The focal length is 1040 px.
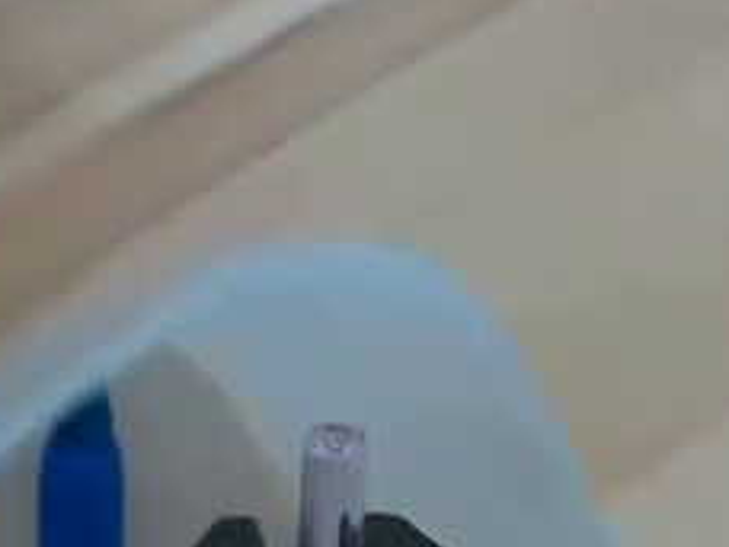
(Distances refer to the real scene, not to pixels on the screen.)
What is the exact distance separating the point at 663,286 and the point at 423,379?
0.140 feet

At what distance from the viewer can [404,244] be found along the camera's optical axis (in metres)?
0.146

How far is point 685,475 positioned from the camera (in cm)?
17.1

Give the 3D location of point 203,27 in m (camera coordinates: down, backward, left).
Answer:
(-0.031, -0.132, 0.021)

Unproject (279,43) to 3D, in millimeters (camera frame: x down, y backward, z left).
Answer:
(-29, -137, 11)

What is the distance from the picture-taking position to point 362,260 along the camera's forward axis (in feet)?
0.471

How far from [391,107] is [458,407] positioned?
4.3 cm

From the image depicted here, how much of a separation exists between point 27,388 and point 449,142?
0.066m

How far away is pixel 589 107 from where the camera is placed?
15.8cm

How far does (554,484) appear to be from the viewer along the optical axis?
0.525 ft

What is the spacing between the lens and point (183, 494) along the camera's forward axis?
0.134 meters

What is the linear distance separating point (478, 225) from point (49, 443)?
0.219ft

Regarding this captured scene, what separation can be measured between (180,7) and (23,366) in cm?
4.8

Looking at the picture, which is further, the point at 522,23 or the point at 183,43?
the point at 522,23

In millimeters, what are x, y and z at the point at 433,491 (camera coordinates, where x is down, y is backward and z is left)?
(32, -151, -10)

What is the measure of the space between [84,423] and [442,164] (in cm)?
6.0

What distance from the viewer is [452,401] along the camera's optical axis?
15.1 centimetres

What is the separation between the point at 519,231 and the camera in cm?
15.4

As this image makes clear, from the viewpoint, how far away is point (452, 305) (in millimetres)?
150

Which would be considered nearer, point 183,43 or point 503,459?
point 183,43
